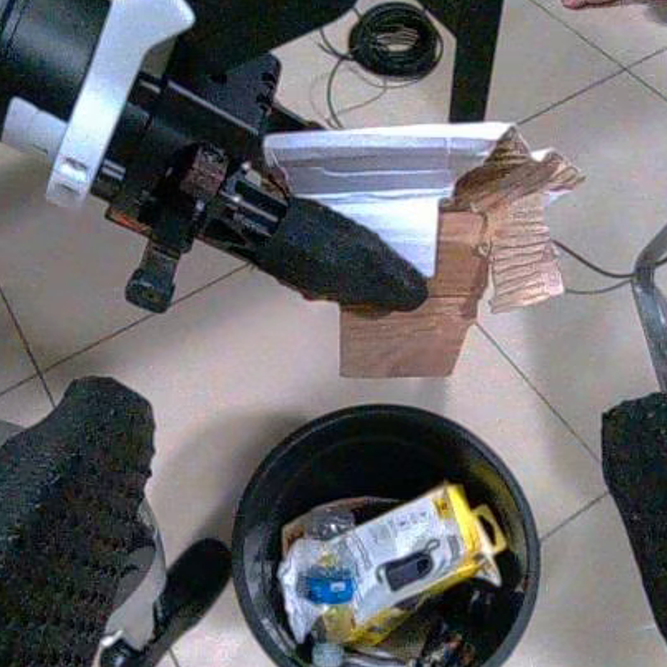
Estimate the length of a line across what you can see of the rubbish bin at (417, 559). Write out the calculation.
True size: about 24.8 cm
Endpoints: (234, 559), (538, 559)
Size in the image = 538 - 234 = 304 px
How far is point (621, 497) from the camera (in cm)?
9.7
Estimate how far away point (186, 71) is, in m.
0.177
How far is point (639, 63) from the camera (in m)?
1.110
